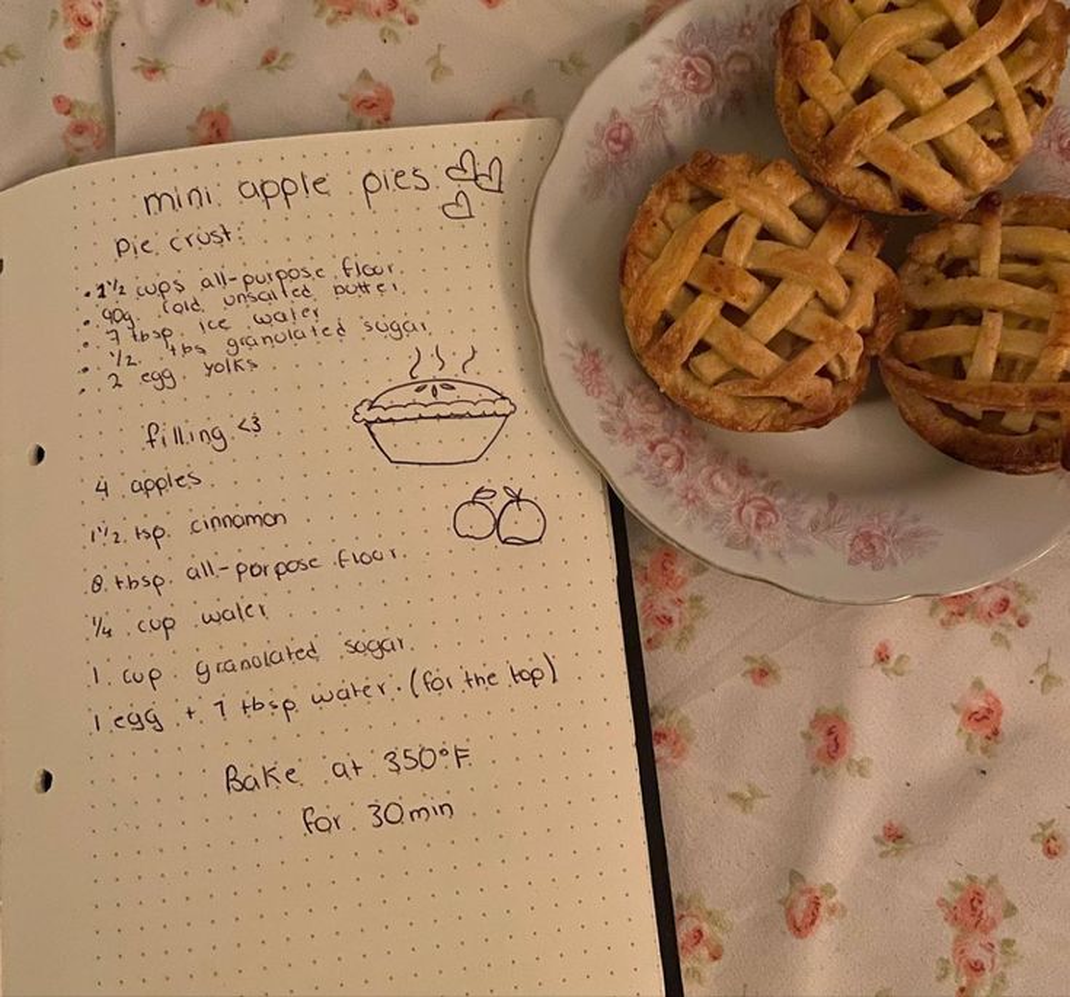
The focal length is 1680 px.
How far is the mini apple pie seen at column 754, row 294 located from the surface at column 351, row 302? approx. 10.1 cm
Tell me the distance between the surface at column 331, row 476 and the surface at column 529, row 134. approx. 10.2 cm
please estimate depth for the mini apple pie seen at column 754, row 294 approx. 40.0 cm
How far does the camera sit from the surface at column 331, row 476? approx. 41.5 cm
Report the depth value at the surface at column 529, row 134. approx. 43.1 cm
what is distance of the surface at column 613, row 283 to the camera approx. 42.3 cm
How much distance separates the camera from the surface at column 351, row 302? approx. 42.4 cm
